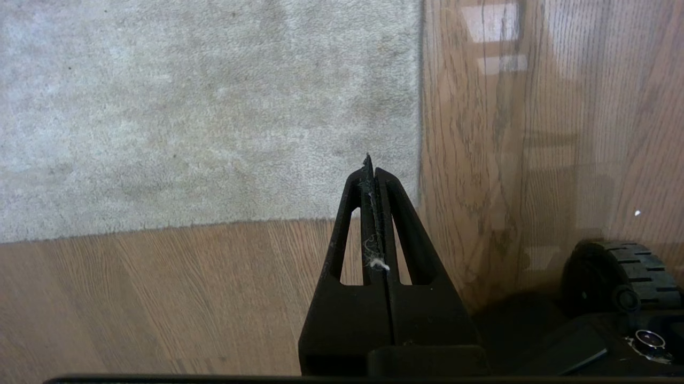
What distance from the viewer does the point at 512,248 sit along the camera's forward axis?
52.0cm

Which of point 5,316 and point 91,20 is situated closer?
point 91,20

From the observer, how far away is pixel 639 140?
1.467 feet

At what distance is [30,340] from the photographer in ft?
2.099

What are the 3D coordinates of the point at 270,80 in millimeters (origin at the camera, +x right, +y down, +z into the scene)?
(-88, -141, 425)

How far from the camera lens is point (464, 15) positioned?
400 millimetres

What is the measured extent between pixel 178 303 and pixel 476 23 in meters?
0.611

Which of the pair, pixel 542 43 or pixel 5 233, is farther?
pixel 5 233

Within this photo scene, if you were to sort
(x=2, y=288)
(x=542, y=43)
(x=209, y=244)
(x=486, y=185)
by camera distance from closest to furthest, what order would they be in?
(x=542, y=43) < (x=486, y=185) < (x=209, y=244) < (x=2, y=288)

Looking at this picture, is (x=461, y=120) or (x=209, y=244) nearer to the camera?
(x=461, y=120)

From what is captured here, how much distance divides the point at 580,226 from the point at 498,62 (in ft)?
0.898

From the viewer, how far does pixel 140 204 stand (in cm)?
50.5

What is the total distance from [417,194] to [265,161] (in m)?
0.213

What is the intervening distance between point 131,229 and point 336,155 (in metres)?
0.341

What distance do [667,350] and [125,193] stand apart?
659 mm

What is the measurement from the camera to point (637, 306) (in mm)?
392

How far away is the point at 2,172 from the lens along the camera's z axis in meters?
0.498

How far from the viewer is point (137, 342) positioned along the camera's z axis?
0.629 metres

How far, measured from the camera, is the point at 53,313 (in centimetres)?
61.1

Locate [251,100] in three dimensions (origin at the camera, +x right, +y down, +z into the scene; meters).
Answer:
(-0.114, -0.120, 0.436)

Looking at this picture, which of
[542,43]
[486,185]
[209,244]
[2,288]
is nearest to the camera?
[542,43]

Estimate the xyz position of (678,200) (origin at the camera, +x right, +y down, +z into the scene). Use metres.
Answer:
(0.471, 0.009, 0.480)

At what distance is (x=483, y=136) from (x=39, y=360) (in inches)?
34.90
